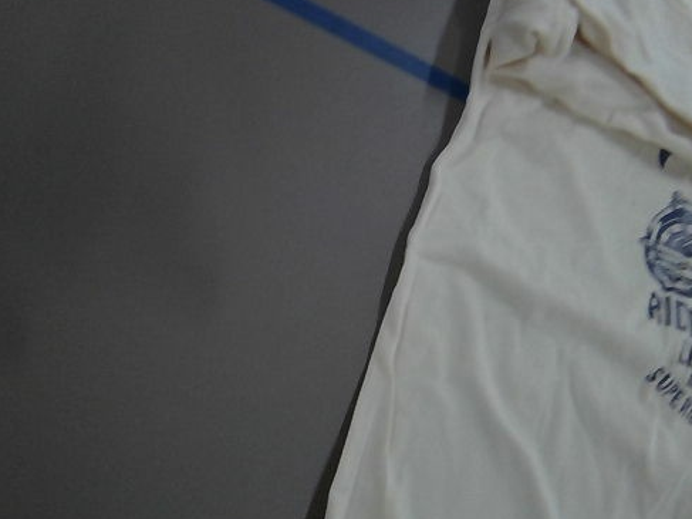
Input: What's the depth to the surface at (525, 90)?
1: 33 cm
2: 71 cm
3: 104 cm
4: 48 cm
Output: 1
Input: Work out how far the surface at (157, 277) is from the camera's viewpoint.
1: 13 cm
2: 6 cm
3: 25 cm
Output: 3
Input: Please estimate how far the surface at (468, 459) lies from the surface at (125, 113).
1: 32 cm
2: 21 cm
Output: 2
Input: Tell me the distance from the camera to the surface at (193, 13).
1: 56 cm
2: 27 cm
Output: 2
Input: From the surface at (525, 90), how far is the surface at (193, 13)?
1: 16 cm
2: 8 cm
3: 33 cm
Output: 1
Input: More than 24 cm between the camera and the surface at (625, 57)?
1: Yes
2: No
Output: 1
